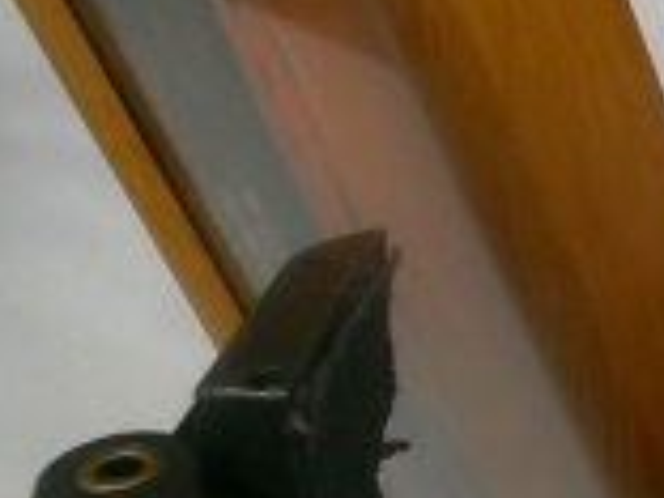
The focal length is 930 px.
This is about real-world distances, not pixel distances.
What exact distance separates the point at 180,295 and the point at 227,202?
6.5 cm

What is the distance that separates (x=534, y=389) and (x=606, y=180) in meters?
0.024

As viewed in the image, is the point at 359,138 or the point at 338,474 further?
the point at 359,138

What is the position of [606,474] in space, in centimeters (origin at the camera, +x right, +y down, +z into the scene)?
(2.8, 2.3, 9.0)

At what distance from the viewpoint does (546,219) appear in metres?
0.081

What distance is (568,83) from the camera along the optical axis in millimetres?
81

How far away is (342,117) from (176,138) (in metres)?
0.097

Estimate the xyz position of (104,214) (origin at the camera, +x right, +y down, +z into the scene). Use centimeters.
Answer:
(-6.0, -0.9, 27.0)

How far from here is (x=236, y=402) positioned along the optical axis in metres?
0.073

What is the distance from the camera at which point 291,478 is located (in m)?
0.073

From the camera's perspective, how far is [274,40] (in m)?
0.118

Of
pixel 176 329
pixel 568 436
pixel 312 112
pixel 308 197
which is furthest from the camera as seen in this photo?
pixel 176 329

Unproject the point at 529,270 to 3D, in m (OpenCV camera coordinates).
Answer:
(0.018, 0.002, 0.084)

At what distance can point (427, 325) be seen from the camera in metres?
0.124

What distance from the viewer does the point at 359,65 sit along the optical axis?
0.306 feet

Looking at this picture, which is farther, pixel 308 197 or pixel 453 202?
pixel 308 197

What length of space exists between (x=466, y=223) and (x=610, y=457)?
1.07 inches

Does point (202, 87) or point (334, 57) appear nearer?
point (334, 57)

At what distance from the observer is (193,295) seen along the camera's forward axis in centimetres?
22.7

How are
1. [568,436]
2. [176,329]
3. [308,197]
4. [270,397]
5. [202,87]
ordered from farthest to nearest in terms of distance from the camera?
[176,329] > [202,87] > [308,197] > [568,436] > [270,397]

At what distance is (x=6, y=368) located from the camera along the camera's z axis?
0.243 metres

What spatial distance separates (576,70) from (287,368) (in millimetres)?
37

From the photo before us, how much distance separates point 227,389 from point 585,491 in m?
0.045
